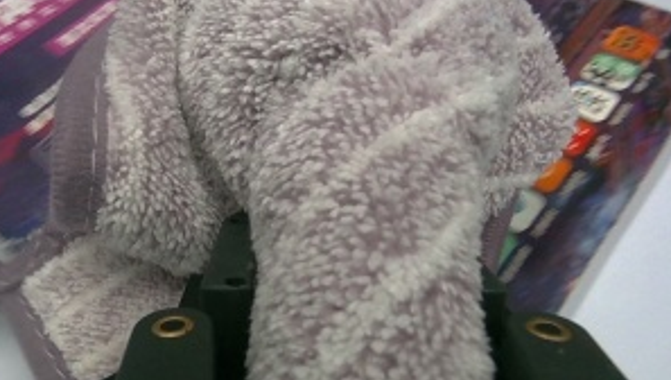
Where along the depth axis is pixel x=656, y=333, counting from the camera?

11.5 centimetres

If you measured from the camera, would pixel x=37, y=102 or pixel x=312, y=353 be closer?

pixel x=312, y=353

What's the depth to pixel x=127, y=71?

9.0 centimetres

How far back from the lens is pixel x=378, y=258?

6.4 centimetres

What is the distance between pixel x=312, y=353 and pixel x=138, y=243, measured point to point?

4.7 centimetres

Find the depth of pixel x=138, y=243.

8.9 centimetres

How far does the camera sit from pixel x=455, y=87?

7.9 centimetres

